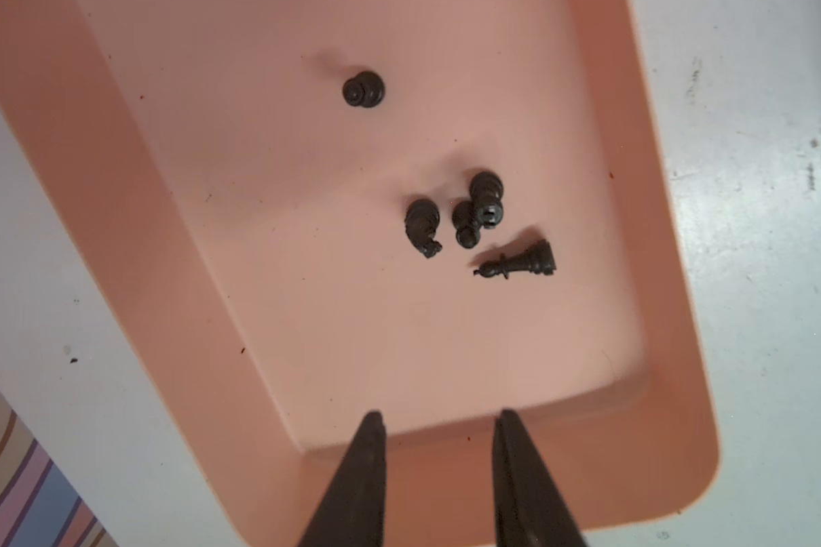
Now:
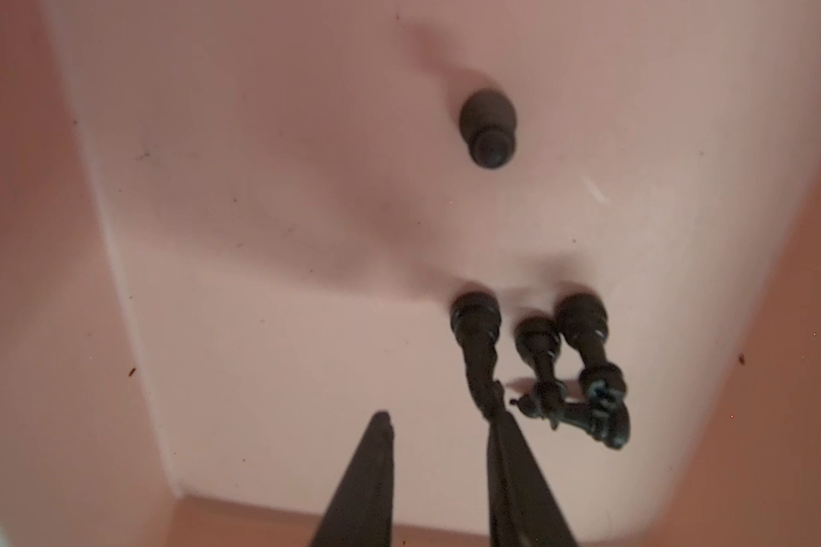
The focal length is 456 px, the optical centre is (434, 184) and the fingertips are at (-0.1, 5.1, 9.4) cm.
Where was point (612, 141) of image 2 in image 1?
[444, 69]
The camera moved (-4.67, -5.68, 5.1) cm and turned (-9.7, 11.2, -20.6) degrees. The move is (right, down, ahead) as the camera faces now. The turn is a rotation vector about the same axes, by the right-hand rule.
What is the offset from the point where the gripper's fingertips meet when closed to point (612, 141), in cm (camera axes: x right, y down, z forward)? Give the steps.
Same point in image 1: (444, 69)
Lens distortion: small
Corrected for the turn = (444, 69) rotated by (9.7, -11.2, 20.6) degrees = (411, -22)
Parallax in x = 411 - 612 = -201 px
Pixels from centre = 411 - 434 = -23 px
Depth = (focal length * move right - pixels from centre * move ahead) / parallax = (456 * (-4.67) - (-23) * 5.1) / (-201) = (-2129.52 - (-117.3)) / (-201) = -2012.22 / (-201) = 10.0 cm
Right of the camera = (x - centre x) * depth / focal length = (612 - 434) * 10.0 / 456 = 3.9 cm
Down from the camera = (y - centre y) * depth / focal length = (141 - 184) * 10.0 / 456 = -0.9 cm
From the fingertips = (right, down, depth) - fingertips = (3.9, -0.9, 10.0) - (-0.1, 5.1, 9.4) = (4.0, -6.0, 0.6) cm
Would the fingertips close on that exact spot? no
